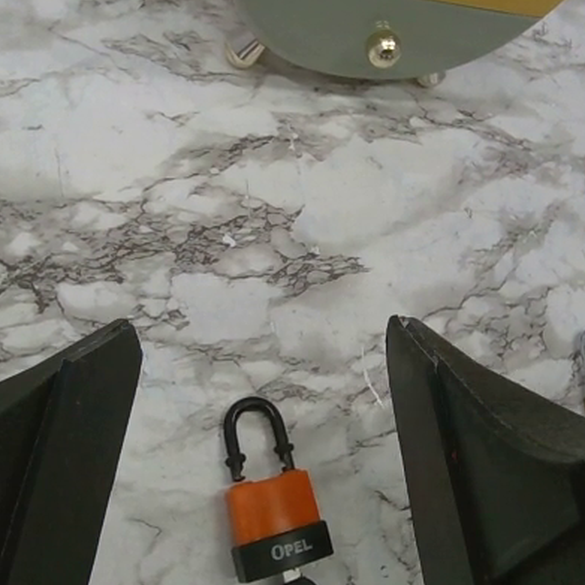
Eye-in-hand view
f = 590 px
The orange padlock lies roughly 16.4 centimetres from the fingertips.
